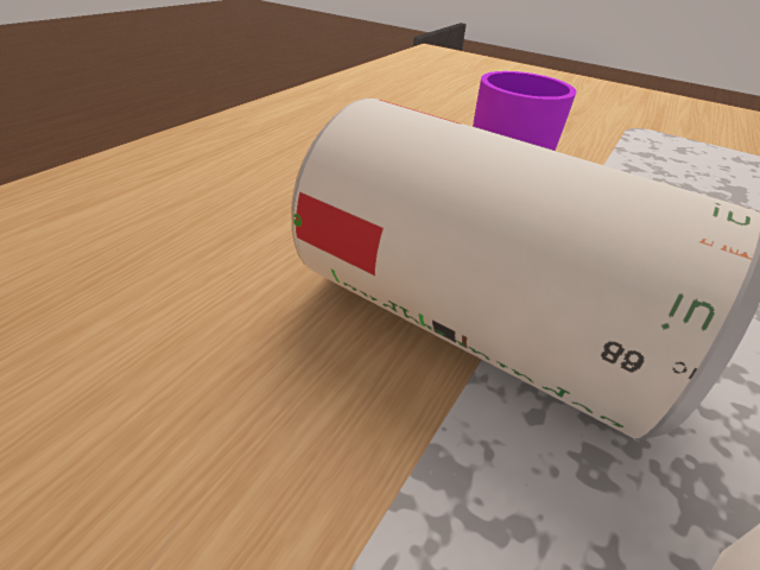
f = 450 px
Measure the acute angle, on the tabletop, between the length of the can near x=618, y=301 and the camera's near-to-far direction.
Approx. 58 degrees.
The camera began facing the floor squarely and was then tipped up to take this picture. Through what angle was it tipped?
Approx. 51 degrees.
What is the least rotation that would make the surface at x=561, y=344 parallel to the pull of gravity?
Approx. 5 degrees.
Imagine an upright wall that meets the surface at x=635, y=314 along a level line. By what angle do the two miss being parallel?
Approx. 33 degrees.
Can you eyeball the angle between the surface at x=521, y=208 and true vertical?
Approx. 53 degrees.
